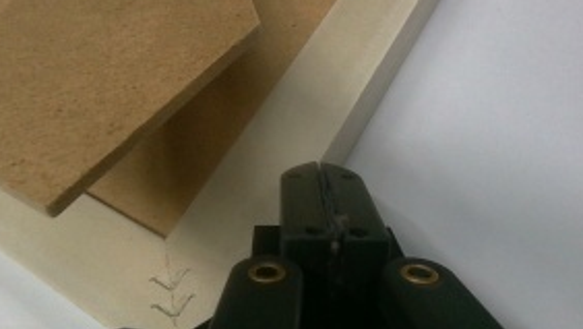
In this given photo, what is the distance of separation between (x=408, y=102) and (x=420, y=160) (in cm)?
2.1

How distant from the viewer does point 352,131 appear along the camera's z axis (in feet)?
0.428

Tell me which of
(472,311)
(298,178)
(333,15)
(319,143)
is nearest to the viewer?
(472,311)

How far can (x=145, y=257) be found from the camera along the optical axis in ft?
0.369

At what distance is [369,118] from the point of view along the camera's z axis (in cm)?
13.7

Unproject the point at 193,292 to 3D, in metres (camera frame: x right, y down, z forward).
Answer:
(-0.023, 0.029, 0.101)

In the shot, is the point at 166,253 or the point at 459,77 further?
the point at 459,77

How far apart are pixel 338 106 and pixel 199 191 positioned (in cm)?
4.6

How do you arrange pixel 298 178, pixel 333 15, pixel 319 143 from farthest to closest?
pixel 333 15
pixel 319 143
pixel 298 178

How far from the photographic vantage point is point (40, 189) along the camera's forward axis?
0.263 ft

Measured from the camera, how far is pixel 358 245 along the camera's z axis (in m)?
0.077

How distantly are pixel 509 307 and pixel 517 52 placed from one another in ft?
0.263

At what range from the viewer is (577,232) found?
11.2 cm

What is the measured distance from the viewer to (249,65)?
0.530ft

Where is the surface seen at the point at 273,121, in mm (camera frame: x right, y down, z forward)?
(-5, -13, 135)

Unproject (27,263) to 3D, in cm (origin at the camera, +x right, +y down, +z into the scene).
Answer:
(-7.3, 2.8, 12.0)

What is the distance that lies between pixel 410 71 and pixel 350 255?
8.4cm

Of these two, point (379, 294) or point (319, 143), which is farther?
point (319, 143)

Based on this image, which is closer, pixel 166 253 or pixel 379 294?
pixel 379 294

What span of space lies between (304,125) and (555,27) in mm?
87

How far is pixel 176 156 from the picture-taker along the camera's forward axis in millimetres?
140

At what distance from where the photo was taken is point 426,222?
0.386 ft

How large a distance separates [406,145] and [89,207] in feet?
0.309
